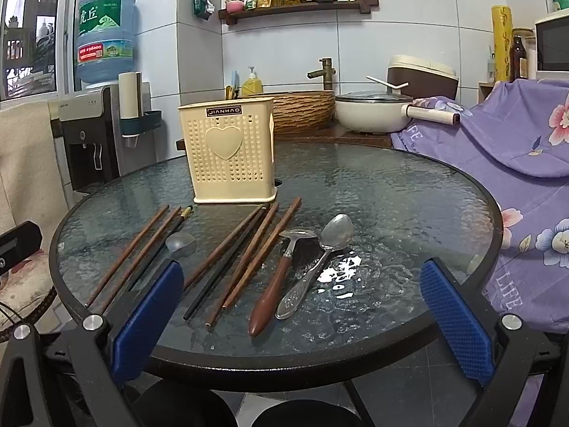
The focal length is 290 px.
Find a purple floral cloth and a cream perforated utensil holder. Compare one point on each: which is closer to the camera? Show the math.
Purple floral cloth: pixel (543, 134), depth ~ 61.9 cm
Cream perforated utensil holder: pixel (227, 137), depth ~ 41.9 cm
Comparison: 41.9 < 61.9
Closer: cream perforated utensil holder
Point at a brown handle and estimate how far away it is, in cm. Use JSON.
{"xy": [264, 309], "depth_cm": 21.1}
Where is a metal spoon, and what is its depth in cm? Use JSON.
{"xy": [338, 232], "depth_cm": 31.5}
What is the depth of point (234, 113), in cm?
40.8
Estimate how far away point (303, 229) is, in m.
0.36
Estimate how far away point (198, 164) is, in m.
0.44
